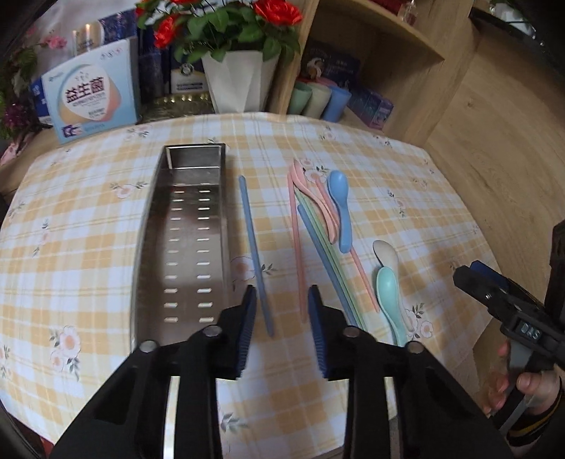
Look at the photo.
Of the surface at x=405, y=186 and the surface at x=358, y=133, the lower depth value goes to the surface at x=405, y=186.
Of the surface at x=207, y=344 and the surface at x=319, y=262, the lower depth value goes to the surface at x=207, y=344.
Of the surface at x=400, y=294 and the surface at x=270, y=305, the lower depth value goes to the surface at x=270, y=305.
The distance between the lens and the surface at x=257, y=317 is 212 mm.
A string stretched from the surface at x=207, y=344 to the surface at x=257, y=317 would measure 151 mm.
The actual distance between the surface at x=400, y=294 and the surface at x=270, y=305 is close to 184 mm.
